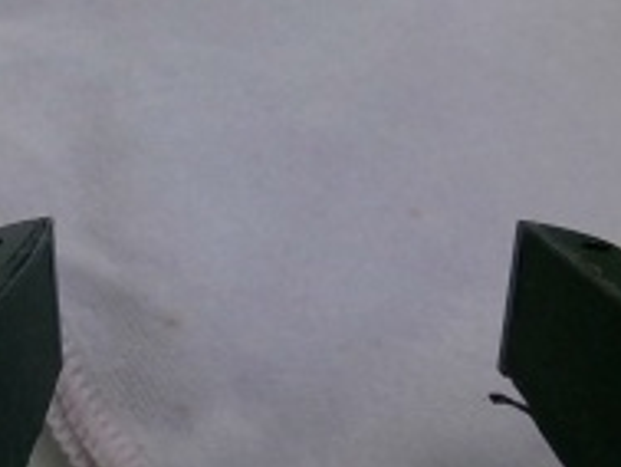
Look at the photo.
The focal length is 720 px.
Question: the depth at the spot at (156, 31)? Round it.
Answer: 0.19 metres

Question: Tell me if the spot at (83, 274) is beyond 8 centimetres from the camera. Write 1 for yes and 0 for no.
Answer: 1

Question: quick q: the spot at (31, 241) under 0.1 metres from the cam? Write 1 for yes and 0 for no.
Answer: 1

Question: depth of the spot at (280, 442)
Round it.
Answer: 0.13 metres

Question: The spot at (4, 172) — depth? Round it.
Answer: 0.14 metres

